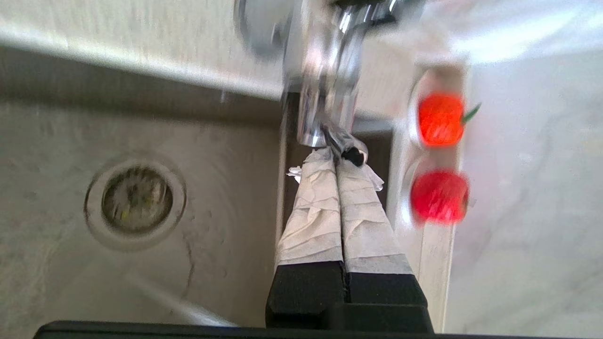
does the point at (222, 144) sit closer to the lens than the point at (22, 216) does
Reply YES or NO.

NO

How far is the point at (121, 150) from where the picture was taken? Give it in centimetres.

34.2cm

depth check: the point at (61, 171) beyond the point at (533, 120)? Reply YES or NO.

NO

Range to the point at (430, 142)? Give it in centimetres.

43.7cm

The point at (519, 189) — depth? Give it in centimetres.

42.5cm

